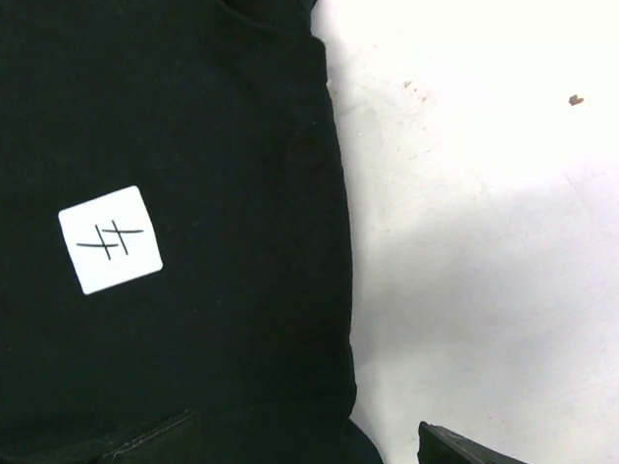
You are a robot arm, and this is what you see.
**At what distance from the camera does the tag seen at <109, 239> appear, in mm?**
~203 millimeters

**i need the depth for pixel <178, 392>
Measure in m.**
~0.22 meters

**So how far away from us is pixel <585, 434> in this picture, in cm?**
~23 centimeters

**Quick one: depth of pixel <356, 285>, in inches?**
~8 inches

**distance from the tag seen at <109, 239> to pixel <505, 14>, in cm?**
~22 centimeters

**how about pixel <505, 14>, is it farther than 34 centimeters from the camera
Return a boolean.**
False

